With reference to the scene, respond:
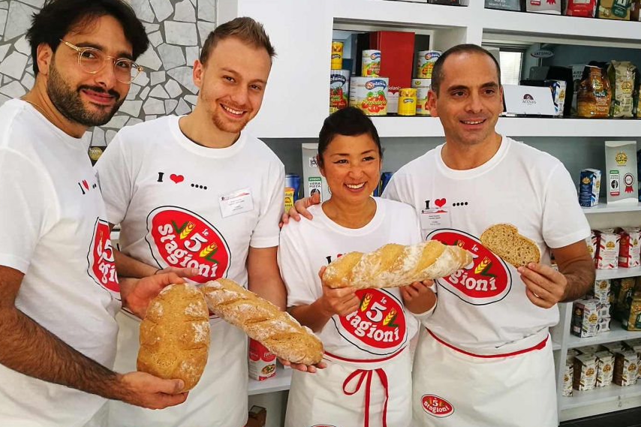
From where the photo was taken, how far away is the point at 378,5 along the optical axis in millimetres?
2964

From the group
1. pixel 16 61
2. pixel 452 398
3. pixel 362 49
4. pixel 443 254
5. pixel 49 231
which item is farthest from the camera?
pixel 362 49

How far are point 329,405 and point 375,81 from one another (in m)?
1.76

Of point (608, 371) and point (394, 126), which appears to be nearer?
point (394, 126)

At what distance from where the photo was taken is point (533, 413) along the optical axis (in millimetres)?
2030

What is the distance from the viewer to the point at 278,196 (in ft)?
6.55

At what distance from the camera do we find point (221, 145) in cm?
190

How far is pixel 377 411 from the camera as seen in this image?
1892 millimetres

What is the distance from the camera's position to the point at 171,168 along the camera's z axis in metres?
1.84

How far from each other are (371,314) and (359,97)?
1484mm

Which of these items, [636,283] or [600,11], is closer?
[600,11]

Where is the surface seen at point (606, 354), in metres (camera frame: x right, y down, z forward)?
(1.98, 0.98, 4.18)

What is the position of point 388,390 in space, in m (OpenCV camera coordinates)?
(0.22, 0.57, 1.90)

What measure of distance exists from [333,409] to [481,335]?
56cm

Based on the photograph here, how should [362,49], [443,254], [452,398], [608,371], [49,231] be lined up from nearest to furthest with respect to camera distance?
[49,231]
[443,254]
[452,398]
[362,49]
[608,371]

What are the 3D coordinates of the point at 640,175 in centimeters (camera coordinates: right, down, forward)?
(210, -25, 400)

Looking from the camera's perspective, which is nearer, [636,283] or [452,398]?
[452,398]

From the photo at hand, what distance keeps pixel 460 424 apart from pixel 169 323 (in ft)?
3.72

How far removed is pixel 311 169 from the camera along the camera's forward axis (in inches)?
123

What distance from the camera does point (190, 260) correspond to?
1.86m

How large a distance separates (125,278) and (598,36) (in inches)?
122

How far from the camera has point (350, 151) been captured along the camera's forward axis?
1810mm

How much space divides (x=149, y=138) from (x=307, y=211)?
57cm
